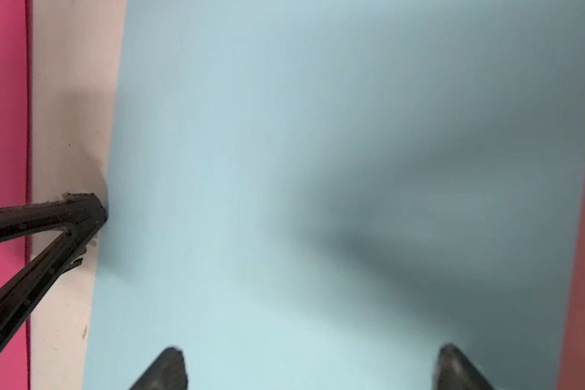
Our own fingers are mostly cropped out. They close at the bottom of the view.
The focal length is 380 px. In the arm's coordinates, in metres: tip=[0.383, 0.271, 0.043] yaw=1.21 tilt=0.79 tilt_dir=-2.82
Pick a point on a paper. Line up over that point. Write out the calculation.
Paper: pixel (366, 22)
Spot straight below the gripper: (373, 332)
Error right in the picture: about 0.000 m
Error up in the picture: about 0.093 m
Picture right, in the arm's axes = (cos(yaw), sin(yaw)) = (cos(1.21), sin(1.21)) = (0.353, 0.936)
Picture up, in the arm's axes = (-sin(yaw), cos(yaw)) = (-0.936, 0.353)
Move = error right * picture right + error up * picture up = 0.000 * (0.353, 0.936) + 0.093 * (-0.936, 0.353) = (-0.087, 0.033) m
New position = tip + move = (0.383, 0.271) + (-0.087, 0.033) = (0.296, 0.304) m
Distance to move = sqrt((-0.087)^2 + 0.033^2) = 0.093 m
Lined up to begin with (within 0.02 m)? 0.093 >= 0.02, so no
